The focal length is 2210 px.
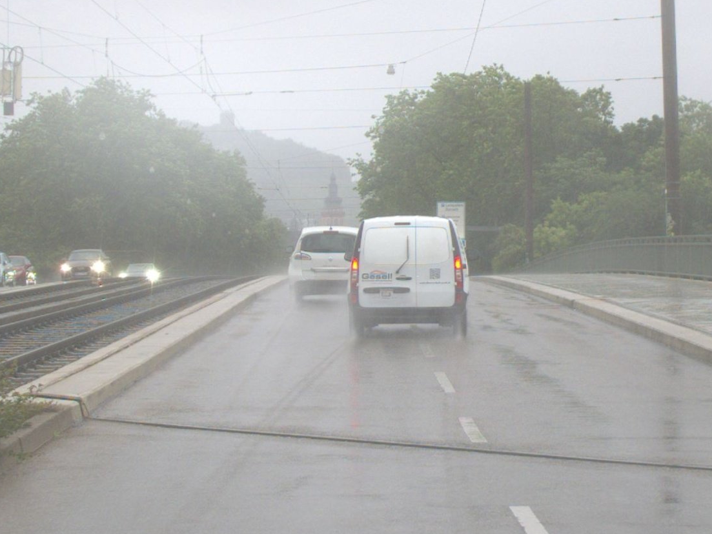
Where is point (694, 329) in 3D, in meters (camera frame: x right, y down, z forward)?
(4.89, 0.90, 31.88)

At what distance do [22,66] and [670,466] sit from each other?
52.3 meters

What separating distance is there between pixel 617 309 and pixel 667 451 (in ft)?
76.8

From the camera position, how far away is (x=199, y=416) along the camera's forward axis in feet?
65.2

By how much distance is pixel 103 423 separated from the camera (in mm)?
19098

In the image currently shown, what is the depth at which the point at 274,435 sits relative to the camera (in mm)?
17798

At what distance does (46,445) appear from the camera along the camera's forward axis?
15607 millimetres

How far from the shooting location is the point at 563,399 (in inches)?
850

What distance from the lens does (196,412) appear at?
1970cm

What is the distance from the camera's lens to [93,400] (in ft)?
63.0

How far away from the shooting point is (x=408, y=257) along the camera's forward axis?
3148 cm

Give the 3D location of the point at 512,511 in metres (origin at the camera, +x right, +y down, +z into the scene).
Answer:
(0.92, 1.42, 12.97)

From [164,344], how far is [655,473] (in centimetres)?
1443

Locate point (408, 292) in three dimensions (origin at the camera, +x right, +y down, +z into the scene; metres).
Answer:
(0.75, 0.37, 31.43)

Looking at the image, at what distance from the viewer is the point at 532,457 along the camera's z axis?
628 inches

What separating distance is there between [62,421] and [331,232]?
29.4 m
